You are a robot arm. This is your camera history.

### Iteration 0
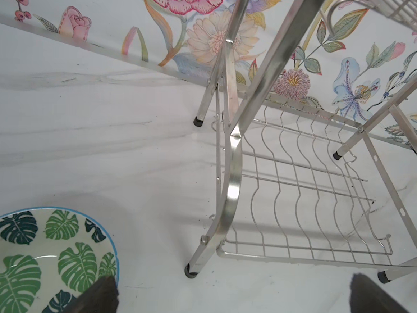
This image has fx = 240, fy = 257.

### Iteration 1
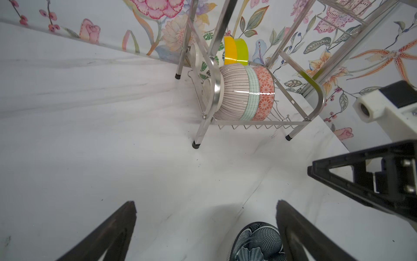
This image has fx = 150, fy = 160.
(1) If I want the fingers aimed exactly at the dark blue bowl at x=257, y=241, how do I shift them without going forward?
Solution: You'd go 0.076m to the right and 0.149m down.
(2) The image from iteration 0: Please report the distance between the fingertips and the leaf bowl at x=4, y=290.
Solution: The fingertips are 0.236m from the leaf bowl at x=4, y=290.
